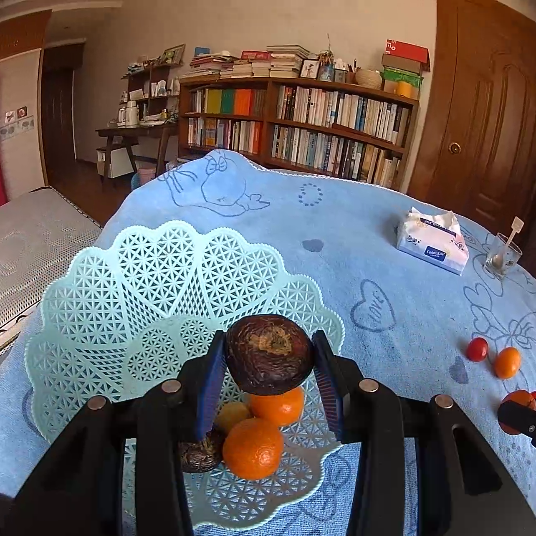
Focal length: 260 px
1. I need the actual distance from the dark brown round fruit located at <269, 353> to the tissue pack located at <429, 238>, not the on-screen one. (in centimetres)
36
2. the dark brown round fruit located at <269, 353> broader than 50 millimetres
no
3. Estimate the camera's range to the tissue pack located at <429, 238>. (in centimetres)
34
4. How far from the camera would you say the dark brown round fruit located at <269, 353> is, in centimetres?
10
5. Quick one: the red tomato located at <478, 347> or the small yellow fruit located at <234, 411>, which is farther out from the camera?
red tomato
